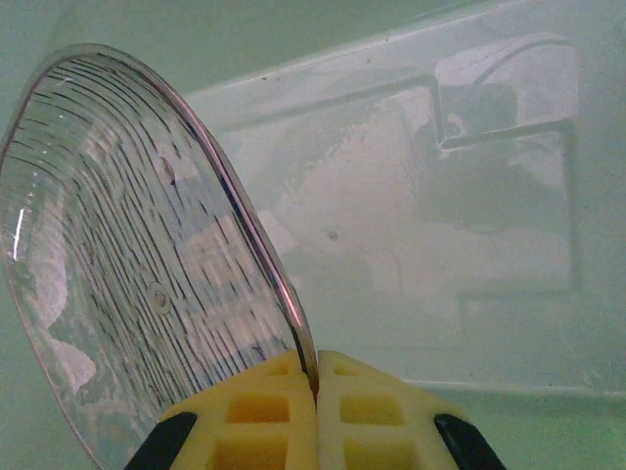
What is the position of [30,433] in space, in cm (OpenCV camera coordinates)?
(-31.6, 22.3, 42.9)

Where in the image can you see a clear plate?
(138, 265)

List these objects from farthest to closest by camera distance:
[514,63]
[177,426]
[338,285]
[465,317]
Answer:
1. [338,285]
2. [465,317]
3. [514,63]
4. [177,426]

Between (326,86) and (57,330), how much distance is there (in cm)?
17.2

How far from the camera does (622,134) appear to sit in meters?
0.166

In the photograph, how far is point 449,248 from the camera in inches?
8.11

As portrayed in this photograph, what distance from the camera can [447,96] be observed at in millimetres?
187

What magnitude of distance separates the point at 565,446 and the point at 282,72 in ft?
0.862

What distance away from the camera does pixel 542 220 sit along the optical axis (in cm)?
18.7

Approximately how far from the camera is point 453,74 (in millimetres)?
184

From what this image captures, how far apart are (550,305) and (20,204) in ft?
0.803

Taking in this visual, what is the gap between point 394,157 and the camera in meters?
0.204

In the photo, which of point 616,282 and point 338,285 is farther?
point 338,285

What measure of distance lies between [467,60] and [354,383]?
16.6cm

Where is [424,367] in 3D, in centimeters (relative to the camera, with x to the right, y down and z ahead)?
(6.8, 8.0, 23.0)

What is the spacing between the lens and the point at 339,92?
20.6cm

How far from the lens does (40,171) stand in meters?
0.141

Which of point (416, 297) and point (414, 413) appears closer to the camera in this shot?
point (414, 413)
